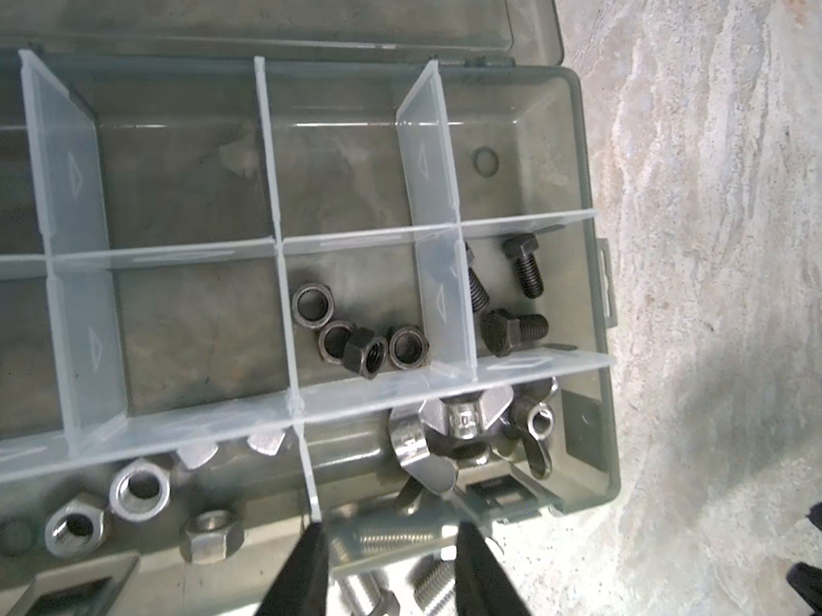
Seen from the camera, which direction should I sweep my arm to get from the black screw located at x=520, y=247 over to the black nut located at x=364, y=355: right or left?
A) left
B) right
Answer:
A) left
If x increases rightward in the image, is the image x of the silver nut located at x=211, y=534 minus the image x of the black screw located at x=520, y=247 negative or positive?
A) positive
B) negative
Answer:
B) negative
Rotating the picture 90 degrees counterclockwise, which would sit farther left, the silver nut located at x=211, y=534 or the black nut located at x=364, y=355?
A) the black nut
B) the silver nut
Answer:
A) the black nut
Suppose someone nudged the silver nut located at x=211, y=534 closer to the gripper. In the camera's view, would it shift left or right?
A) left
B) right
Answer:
B) right
